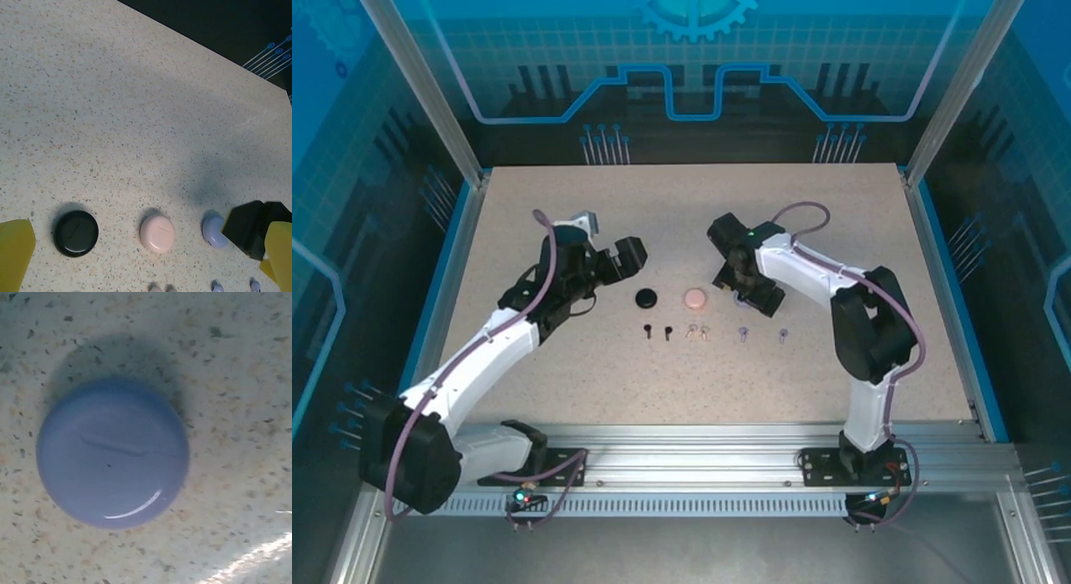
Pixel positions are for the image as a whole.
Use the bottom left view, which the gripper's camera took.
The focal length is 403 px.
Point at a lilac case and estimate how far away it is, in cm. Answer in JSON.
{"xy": [112, 452], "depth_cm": 12.2}
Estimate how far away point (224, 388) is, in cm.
13.5
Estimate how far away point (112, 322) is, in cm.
13.2
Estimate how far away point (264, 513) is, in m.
0.145
